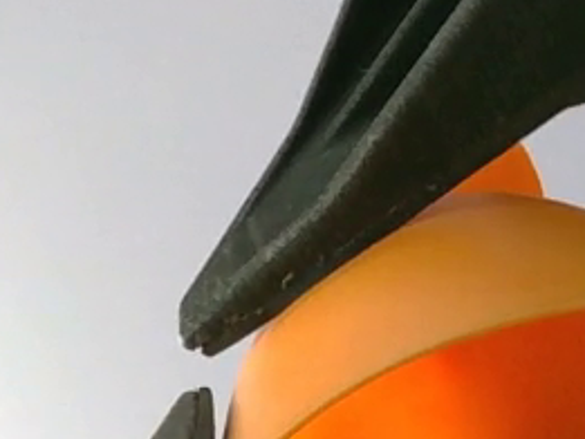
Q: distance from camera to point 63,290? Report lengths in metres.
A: 0.860 m
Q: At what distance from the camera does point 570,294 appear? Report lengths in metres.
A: 0.107 m
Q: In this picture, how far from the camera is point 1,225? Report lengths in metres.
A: 0.897 m
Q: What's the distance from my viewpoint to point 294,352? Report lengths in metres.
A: 0.118 m
